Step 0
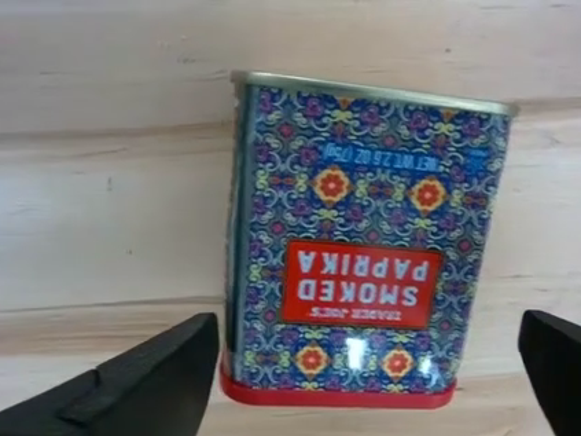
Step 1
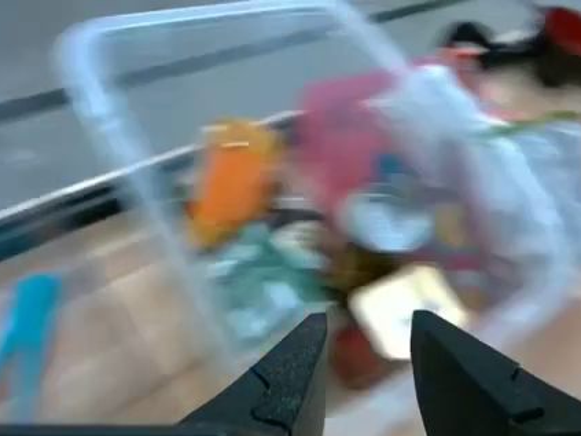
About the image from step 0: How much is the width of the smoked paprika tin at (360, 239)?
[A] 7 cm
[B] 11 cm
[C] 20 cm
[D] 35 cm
[A] 7 cm
